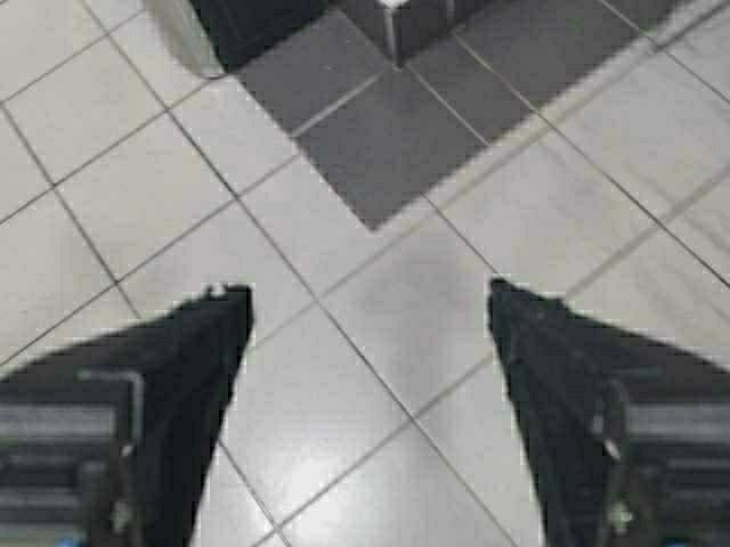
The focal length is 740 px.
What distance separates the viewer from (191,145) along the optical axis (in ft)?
4.816

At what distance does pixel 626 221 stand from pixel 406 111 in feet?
1.532

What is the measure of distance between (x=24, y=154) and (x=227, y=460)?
0.797 meters

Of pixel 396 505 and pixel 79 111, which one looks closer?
pixel 396 505

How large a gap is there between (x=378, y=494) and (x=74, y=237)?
2.479 feet

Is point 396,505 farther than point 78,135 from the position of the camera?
No

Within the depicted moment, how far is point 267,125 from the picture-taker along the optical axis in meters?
1.471

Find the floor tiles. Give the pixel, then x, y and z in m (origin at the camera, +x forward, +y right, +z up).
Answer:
(137, 204), at (1.424, -0.497, 0.099)

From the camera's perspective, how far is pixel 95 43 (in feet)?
5.350

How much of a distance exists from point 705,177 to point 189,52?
39.29 inches

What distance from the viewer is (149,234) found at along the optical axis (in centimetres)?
139.4

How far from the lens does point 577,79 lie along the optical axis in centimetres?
143.4

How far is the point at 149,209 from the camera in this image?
1.416 meters

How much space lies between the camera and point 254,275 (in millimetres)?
1344

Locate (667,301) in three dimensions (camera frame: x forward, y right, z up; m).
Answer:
(1.250, 0.462, -0.078)

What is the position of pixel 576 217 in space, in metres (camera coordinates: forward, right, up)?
(1.326, 0.325, 0.070)

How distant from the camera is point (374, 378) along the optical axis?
1.253 metres
